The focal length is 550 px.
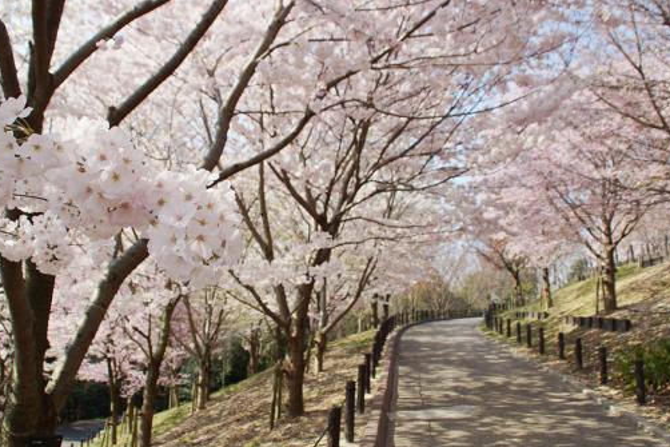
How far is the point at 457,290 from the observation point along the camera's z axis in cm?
7300

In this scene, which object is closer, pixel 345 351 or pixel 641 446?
pixel 641 446

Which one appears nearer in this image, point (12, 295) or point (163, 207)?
point (163, 207)

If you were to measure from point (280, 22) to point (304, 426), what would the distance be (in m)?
6.68

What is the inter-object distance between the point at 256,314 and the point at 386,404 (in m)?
17.7

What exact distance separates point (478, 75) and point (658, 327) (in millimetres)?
9535

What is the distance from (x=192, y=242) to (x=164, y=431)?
55.4 feet

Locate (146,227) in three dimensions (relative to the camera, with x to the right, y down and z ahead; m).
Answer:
(-0.77, 0.02, 2.20)

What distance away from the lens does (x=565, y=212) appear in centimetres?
2092

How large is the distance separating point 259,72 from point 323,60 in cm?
166

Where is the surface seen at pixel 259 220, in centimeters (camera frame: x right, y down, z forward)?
(-298, -11, 2145)

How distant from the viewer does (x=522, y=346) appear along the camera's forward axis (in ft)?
62.7

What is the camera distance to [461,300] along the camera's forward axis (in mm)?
72597

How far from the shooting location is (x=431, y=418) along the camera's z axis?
9286mm

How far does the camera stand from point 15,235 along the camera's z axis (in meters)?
3.66

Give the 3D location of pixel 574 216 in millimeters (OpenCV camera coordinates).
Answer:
(9206, -263, 21328)

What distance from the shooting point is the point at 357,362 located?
17157 millimetres

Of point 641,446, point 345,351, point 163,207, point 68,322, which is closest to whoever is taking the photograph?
point 163,207

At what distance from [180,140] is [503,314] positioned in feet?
100

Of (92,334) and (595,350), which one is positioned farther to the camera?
(595,350)

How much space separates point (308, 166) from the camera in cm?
1072

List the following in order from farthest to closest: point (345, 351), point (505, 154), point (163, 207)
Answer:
1. point (345, 351)
2. point (505, 154)
3. point (163, 207)

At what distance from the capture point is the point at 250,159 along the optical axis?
225 inches
